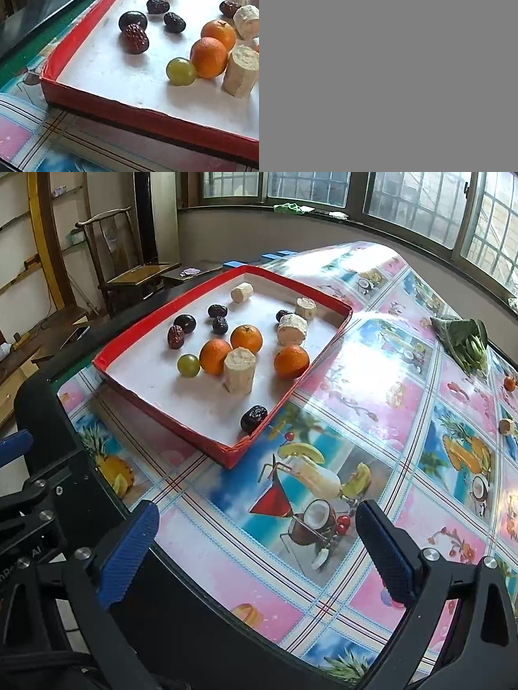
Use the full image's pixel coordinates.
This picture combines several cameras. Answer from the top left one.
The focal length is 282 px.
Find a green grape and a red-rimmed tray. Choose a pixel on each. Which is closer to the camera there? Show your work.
Green grape: pixel (180, 70), depth ≈ 22.3 cm
Red-rimmed tray: pixel (168, 134), depth ≈ 19.5 cm
Comparison: 19.5 < 22.3
Closer to the camera: red-rimmed tray
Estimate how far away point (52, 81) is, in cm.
19.8
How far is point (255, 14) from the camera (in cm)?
26.1
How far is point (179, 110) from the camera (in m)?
0.220
